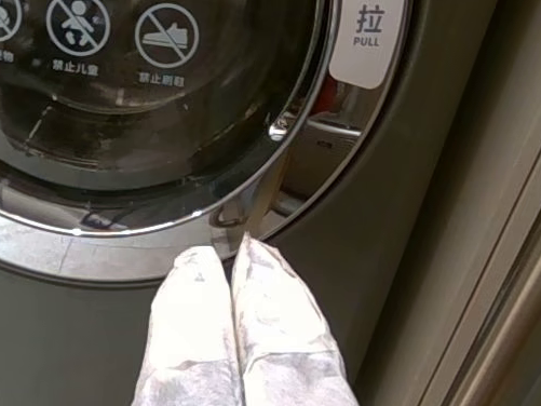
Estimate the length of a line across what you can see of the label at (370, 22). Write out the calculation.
True size ≈ 5.3 cm
Opposite edges: (340, 17), (402, 28)
Size in pixels = √((402 − 340)² + (28 − 17)²) = 63 px
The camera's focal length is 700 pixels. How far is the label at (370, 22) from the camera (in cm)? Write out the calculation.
Distance = focal length × true size / size in pixels = 700 × 5.3 / 63 = 58.9 cm
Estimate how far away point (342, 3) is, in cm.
56.3
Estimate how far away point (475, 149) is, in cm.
67.7
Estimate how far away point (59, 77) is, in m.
0.624
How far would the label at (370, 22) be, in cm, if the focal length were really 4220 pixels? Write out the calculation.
Distance = focal length × true size / size in pixels = 4220 × 5.3 / 63 = 355.0 cm
